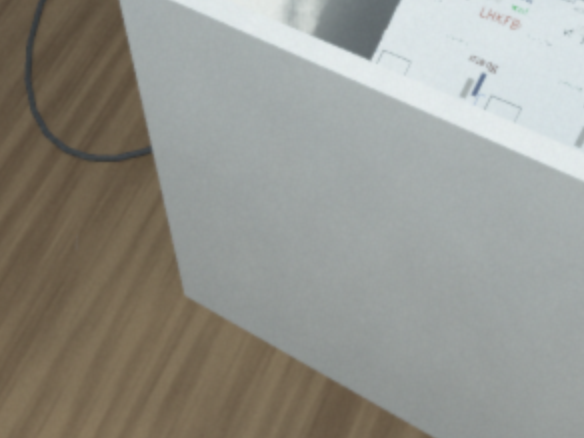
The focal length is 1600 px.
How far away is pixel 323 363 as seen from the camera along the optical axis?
63.5cm

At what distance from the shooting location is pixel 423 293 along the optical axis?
0.555 meters

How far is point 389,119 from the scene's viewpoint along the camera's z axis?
1.657 feet

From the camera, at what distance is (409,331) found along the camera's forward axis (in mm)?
577
